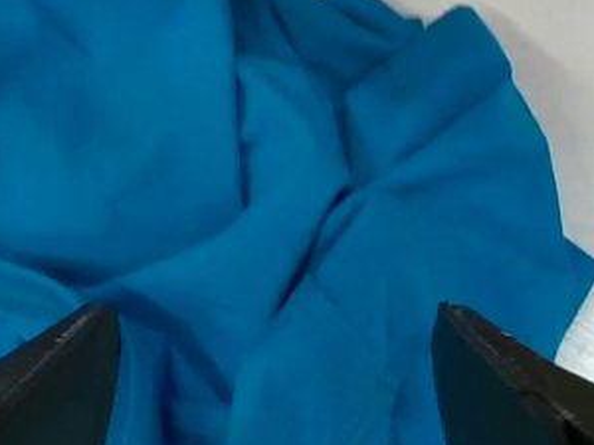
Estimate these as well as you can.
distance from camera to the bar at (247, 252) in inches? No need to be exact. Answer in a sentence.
I don't see any bar in this image.
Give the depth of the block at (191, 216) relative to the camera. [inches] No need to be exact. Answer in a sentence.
I don't see the block anywhere in the frame.
What depth does the camera see the t-shirt at (99, 137) at in inches? No need to be exact. Tell me briefly.
Roughly 9in.
